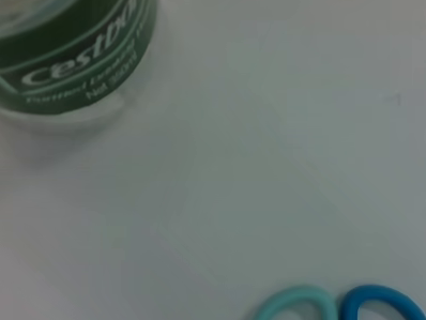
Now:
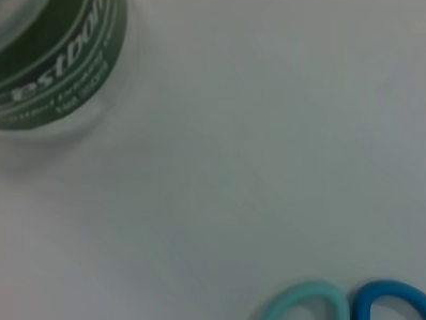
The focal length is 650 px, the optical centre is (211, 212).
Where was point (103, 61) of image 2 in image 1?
[133, 51]
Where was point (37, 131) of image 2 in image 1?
[64, 117]
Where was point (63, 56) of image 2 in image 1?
[102, 36]
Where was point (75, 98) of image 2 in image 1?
[104, 85]
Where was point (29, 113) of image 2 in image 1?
[61, 95]
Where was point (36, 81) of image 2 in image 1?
[75, 59]
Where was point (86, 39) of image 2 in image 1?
[123, 23]
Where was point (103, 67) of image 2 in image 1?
[132, 57]
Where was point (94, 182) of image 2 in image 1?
[110, 174]
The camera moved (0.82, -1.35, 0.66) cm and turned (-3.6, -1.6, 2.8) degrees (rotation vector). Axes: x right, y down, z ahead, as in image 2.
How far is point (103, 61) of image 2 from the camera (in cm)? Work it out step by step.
Same point in image 1: (133, 51)
Lens distortion: small
Corrected for the turn = (133, 51) rotated by (3.6, 1.6, -2.8) degrees = (141, 11)
Shift in y = 11 - 61 = -50 px
Pixels from centre = 11 - 212 = -201 px
Depth = (focal length * move down - pixels from centre * move ahead) / shift = (650 * (-1.35) - (-201) * 0.66) / (-50) = (-877.5 - (-132.66)) / (-50) = -744.84 / (-50) = 14.9 cm
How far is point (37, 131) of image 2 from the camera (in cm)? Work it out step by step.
Same point in image 1: (64, 117)
Lens distortion: small
Corrected for the turn = (64, 117) rotated by (3.6, 1.6, -2.8) degrees = (76, 82)
Shift in y = 82 - 131 = -49 px
Pixels from centre = 82 - 212 = -130 px
Depth = (focal length * move down - pixels from centre * move ahead) / shift = (650 * (-1.35) - (-130) * 0.66) / (-49) = (-877.5 - (-85.8)) / (-49) = -791.7 / (-49) = 16.2 cm
